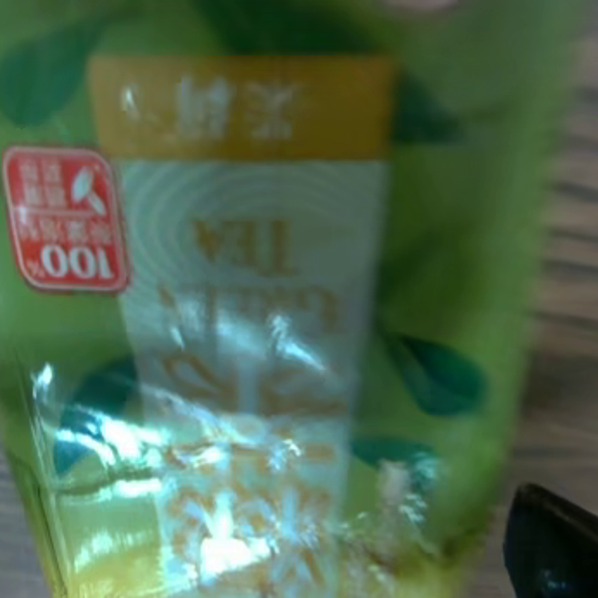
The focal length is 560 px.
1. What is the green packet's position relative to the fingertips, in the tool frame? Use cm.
Move 0.2 cm to the right, 6.0 cm up and 1.1 cm back.
